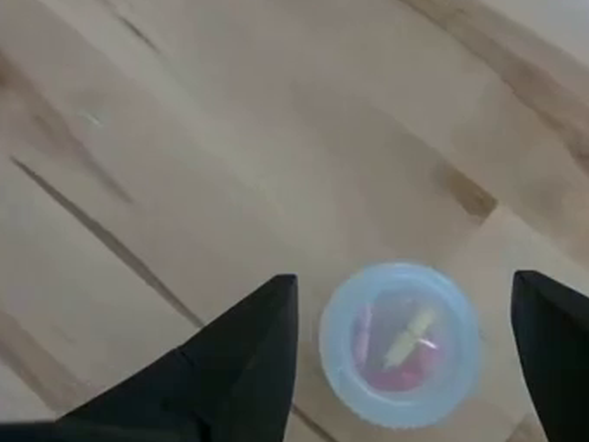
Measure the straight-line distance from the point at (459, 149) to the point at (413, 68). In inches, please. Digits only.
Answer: 1.2
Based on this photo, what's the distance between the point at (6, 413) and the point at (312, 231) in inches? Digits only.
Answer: 4.0
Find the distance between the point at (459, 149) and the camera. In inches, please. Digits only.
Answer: 6.7
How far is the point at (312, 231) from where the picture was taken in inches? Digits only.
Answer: 6.7
